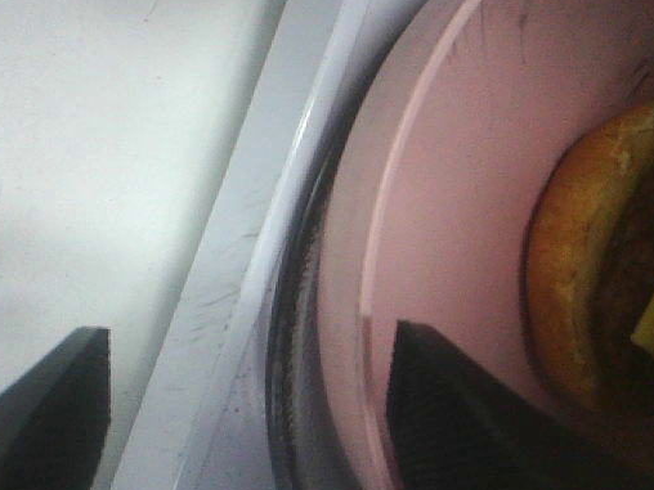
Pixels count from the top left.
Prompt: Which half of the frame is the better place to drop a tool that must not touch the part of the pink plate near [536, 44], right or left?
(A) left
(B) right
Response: A

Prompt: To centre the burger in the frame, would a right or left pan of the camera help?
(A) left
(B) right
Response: B

